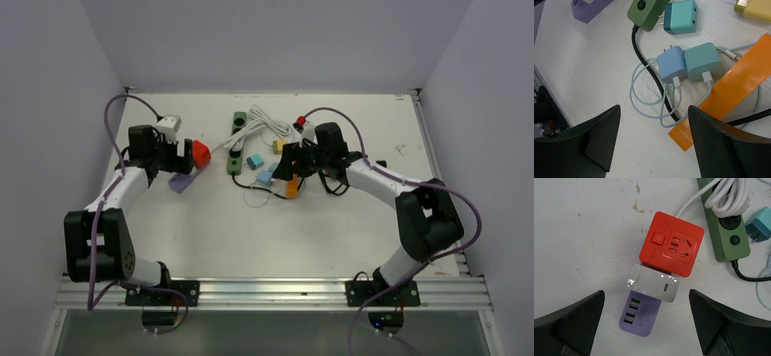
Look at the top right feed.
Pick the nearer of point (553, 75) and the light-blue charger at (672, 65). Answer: The light-blue charger at (672, 65).
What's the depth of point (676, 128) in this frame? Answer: About 0.183 meters.
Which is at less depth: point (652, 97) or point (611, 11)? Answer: Point (652, 97).
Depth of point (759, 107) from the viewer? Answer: About 0.184 meters.
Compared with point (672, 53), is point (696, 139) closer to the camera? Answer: Yes.
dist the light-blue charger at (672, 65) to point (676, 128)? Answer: About 0.087 meters.
